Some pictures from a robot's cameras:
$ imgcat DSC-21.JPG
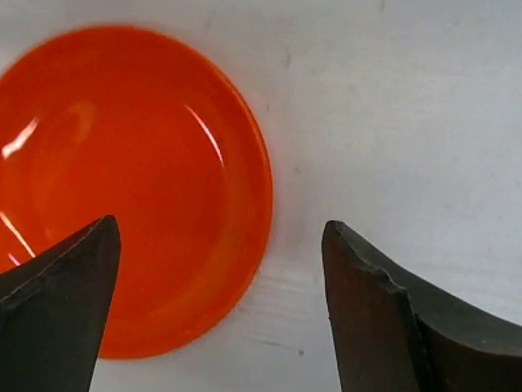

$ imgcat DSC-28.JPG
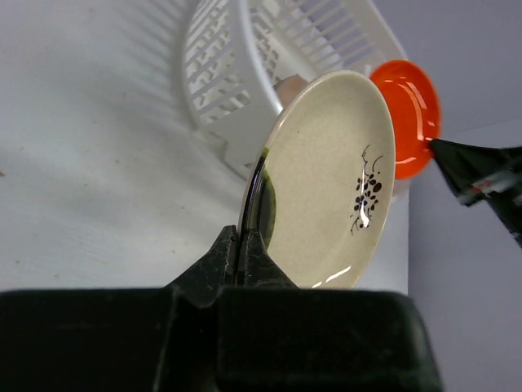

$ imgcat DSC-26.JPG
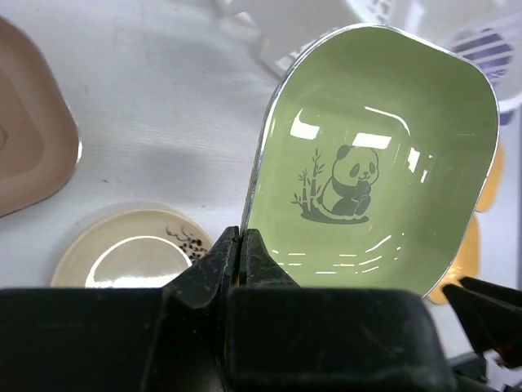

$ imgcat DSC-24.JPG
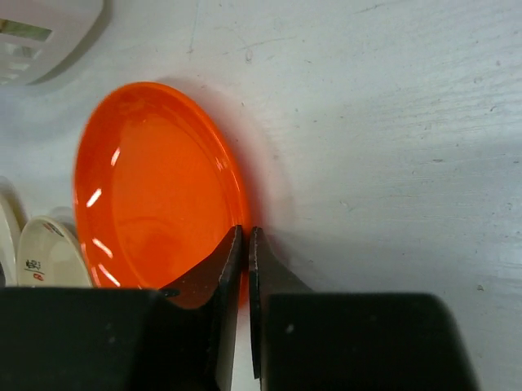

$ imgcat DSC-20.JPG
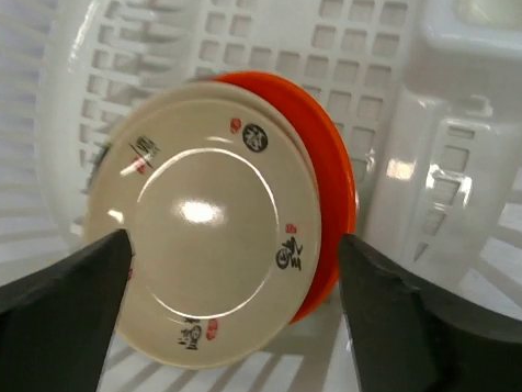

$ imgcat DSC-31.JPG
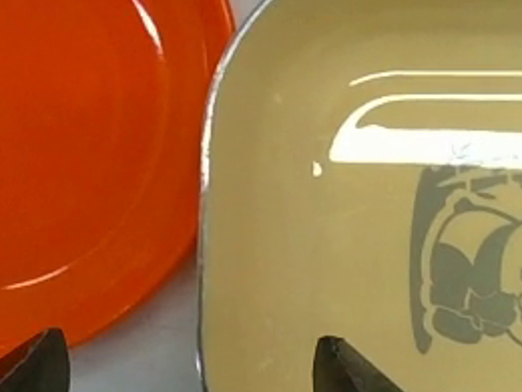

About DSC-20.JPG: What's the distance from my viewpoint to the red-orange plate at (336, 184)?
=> 8.3 in
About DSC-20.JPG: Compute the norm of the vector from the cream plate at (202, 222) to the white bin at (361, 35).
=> 6.7 in
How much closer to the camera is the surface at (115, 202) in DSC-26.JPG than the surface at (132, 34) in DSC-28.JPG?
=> 3.8 in
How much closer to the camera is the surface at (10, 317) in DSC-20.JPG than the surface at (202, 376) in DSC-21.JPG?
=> 7.0 in
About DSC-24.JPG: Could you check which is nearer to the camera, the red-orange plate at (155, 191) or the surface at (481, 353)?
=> the surface at (481, 353)
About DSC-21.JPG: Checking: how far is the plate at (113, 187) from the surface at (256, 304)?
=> 3.4 in
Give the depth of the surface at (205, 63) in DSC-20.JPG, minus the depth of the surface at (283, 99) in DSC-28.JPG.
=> -4.4 in
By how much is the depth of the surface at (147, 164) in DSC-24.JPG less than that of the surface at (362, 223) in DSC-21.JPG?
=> 1.6 in
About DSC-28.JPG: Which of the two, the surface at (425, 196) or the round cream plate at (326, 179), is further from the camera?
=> the surface at (425, 196)
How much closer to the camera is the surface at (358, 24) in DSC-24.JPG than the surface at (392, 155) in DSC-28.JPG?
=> 4.2 in
